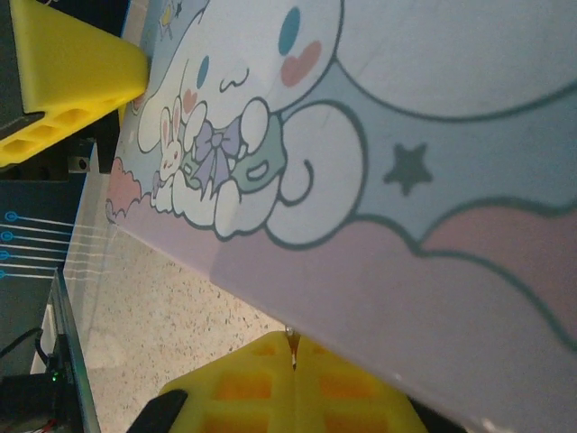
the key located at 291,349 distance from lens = 81 mm
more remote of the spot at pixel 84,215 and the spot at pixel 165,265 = the spot at pixel 84,215
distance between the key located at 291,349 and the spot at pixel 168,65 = 89 mm
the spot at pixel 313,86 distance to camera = 49 mm
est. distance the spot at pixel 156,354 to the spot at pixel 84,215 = 402 mm
